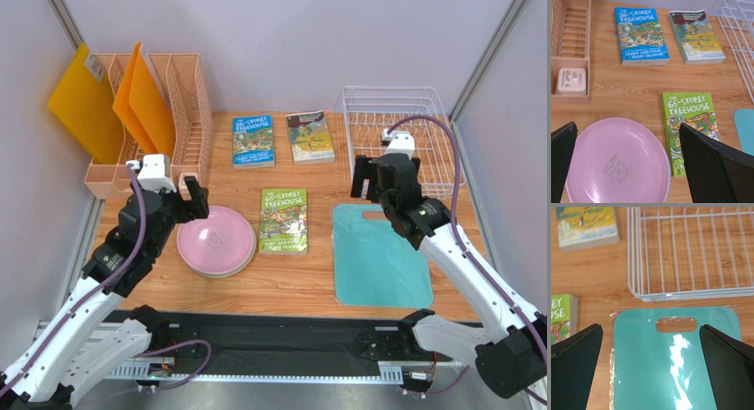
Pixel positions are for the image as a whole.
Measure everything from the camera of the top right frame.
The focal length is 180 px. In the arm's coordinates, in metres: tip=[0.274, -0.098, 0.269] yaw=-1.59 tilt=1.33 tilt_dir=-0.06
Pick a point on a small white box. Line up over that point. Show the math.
Small white box: pixel (571, 80)
Where the gripper would land: (606, 165)
Error right in the image: about -0.086 m
Error up in the image: about 0.157 m
Image right, in the arm's axes = (cos(yaw), sin(yaw)) = (cos(-1.59), sin(-1.59)) = (-0.019, -1.000)
Image up, in the arm's axes = (-sin(yaw), cos(yaw)) = (1.000, -0.019)
Move = error right * image right + error up * image up = -0.086 * (-0.019, -1.000) + 0.157 * (1.000, -0.019) = (0.159, 0.083) m
Goal = tip + move = (0.274, -0.098) + (0.159, 0.083) = (0.433, -0.015) m
Length of the move = sqrt(0.159^2 + 0.083^2) = 0.179 m
Already lined up (within 0.02 m)? 0.179 >= 0.02, so no
